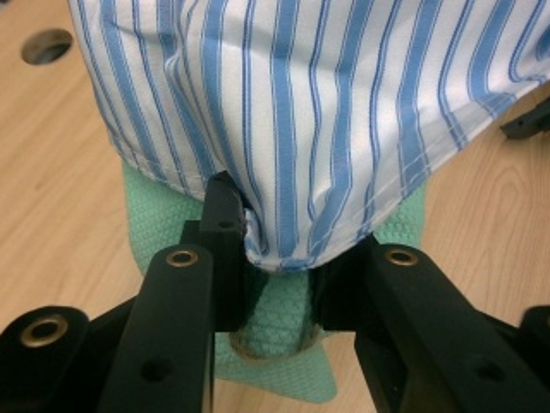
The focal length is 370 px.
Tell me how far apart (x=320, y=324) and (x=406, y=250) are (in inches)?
1.09

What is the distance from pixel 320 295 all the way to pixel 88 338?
2.03 inches

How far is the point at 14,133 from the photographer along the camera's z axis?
28.7 centimetres

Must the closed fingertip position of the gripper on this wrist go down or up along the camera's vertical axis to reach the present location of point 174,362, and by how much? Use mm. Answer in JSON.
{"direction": "down", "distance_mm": 20}

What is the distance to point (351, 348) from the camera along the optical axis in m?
0.22

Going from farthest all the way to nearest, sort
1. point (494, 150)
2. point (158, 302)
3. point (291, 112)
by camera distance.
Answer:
point (494, 150) → point (291, 112) → point (158, 302)

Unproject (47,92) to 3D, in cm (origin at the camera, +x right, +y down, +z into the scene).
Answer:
(-19.7, -9.9, 30.5)

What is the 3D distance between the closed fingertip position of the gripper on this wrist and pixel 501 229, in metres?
0.20

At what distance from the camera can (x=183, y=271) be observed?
0.07 metres

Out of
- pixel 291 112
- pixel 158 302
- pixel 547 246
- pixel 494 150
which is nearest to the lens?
pixel 158 302

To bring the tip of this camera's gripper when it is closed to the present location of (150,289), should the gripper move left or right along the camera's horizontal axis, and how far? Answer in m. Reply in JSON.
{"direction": "left", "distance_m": 0.023}

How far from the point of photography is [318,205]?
90 mm

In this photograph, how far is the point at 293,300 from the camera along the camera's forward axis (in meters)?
0.09

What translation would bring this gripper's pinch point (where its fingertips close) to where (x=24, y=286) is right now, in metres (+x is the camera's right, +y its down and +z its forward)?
(-0.166, 0.051, 0.120)

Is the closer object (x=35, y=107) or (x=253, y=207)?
(x=253, y=207)

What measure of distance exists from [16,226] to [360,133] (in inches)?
10.36

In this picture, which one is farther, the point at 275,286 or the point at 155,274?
the point at 275,286

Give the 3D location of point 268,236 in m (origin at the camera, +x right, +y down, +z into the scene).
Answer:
(-0.002, 0.007, 0.091)

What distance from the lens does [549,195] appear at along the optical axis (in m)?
0.26

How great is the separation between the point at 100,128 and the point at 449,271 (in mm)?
273

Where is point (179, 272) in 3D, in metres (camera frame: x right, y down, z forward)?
(-0.018, 0.013, 0.070)

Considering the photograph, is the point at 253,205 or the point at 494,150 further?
the point at 494,150

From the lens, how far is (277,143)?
8.6 centimetres

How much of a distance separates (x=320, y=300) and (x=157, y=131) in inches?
2.52

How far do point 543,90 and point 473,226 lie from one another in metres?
0.12

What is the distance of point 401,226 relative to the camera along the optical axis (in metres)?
0.10

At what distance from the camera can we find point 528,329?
64 mm
